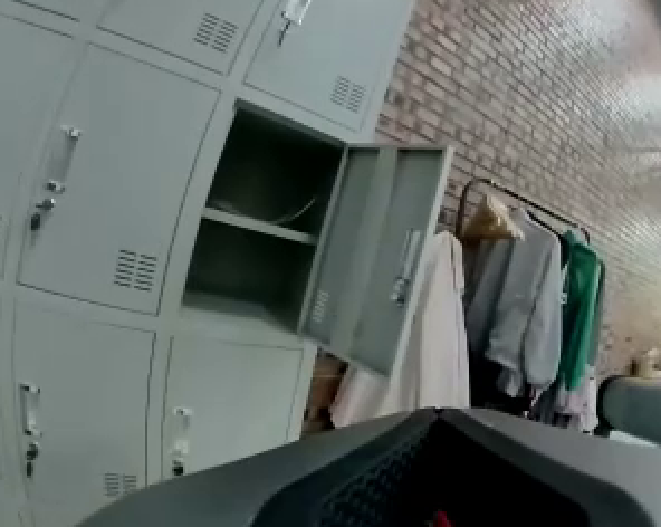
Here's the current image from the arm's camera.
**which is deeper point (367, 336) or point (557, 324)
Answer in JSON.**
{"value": "point (557, 324)"}

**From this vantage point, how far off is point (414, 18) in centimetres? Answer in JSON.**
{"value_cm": 113}

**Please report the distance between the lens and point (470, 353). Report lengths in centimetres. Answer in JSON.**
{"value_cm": 120}

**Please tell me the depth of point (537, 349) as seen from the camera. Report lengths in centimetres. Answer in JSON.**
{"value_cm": 98}

